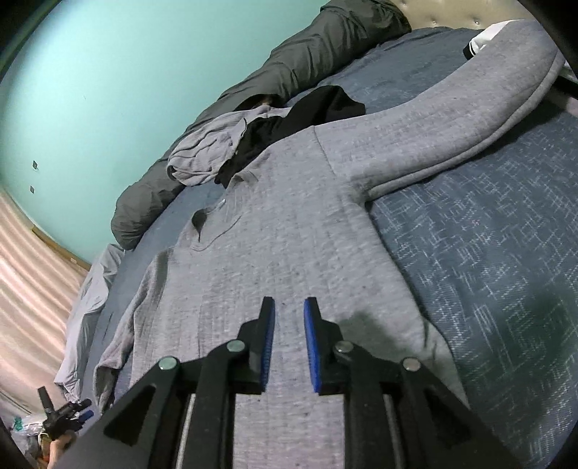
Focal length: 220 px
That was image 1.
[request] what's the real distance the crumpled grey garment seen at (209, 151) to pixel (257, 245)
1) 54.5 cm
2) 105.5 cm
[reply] 1)
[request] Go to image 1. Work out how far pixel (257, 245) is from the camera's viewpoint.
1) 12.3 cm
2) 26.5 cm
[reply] 2)
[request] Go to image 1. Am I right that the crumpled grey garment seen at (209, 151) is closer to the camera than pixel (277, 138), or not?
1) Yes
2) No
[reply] 2)
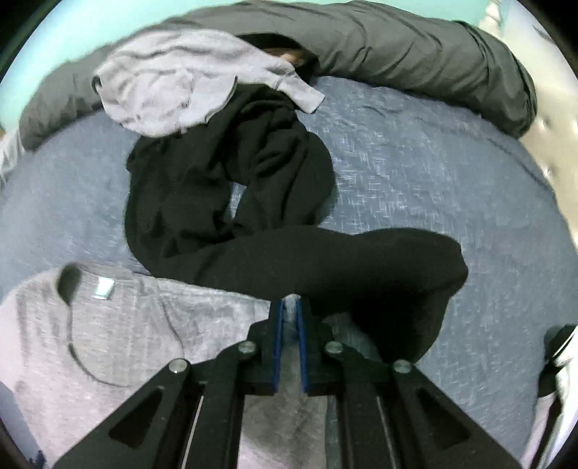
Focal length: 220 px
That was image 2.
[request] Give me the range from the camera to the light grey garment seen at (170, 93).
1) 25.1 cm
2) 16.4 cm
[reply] 1)
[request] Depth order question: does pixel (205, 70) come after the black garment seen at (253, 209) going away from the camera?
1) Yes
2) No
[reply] 1)
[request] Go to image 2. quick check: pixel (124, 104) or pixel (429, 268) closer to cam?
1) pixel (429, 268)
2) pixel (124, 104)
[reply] 1)
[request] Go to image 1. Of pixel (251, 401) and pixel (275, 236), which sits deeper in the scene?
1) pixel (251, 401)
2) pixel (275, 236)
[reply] 2)
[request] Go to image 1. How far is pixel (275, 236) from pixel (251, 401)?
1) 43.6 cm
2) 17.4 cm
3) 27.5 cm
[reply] 2)
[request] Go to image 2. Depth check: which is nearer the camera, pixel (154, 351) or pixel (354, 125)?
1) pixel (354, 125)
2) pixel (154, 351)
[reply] 2)
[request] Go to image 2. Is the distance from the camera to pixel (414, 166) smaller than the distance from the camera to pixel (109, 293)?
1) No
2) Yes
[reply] 1)
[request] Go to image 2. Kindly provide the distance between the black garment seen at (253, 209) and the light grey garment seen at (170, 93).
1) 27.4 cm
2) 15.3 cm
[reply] 1)
